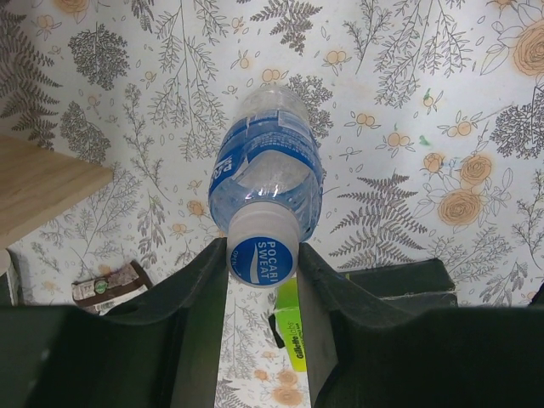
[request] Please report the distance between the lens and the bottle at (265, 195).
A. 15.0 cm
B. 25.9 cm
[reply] A
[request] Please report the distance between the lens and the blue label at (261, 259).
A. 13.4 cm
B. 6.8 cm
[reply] A
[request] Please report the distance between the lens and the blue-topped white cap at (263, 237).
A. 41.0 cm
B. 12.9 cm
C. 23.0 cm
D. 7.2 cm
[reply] B
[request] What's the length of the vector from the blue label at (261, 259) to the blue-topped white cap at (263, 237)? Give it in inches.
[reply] 0.4 in
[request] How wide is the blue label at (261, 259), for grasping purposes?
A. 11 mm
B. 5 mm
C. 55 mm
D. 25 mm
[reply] D
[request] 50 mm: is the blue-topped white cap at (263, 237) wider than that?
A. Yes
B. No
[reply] B
